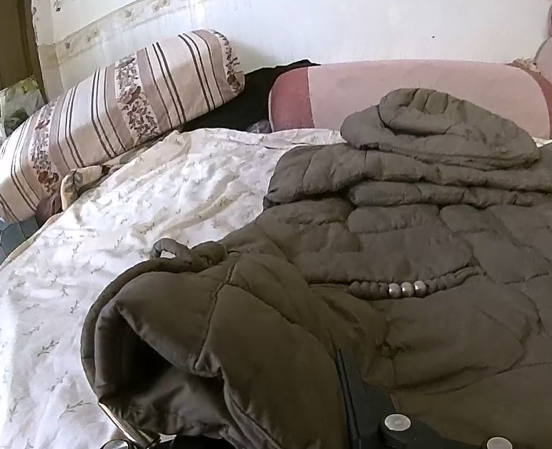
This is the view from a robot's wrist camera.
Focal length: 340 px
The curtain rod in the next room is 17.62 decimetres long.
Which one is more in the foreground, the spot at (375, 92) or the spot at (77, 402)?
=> the spot at (77, 402)
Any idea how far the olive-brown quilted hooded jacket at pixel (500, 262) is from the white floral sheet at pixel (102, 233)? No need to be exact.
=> 21in
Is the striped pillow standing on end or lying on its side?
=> Lying on its side
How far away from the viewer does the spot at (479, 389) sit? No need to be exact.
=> 5in
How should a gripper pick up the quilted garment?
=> Pinch a thick fold of the fabric gently and lift slowly so it doesn't snag or slip.
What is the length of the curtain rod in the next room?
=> The curtain rod is 17.62 decimetres long.
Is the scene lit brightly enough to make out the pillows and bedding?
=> Yes, it is well lit
